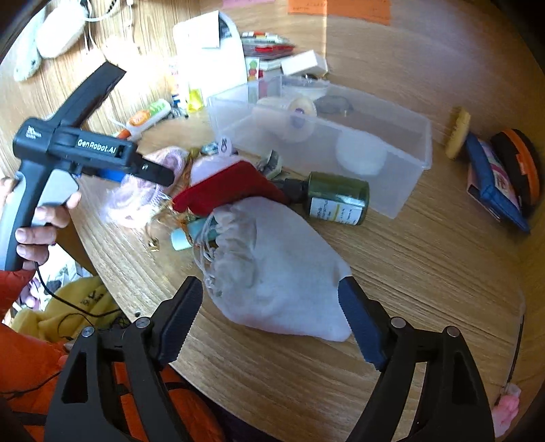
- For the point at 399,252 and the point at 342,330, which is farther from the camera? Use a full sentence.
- Of the two, the point at 399,252 and the point at 342,330, the farther is the point at 399,252.
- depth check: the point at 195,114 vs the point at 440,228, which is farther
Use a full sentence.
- Comparing the point at 195,114 with the point at 440,228, the object at greater depth is the point at 195,114.
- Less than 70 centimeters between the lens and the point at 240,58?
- Yes.
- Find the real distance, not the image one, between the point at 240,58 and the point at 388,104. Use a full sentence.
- Measured in 3D, the distance from the point at 240,58 to the point at 388,104 is 26.2 centimeters.
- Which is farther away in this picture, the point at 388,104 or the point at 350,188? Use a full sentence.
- Of the point at 388,104 and the point at 350,188, the more distant from the viewpoint is the point at 388,104.
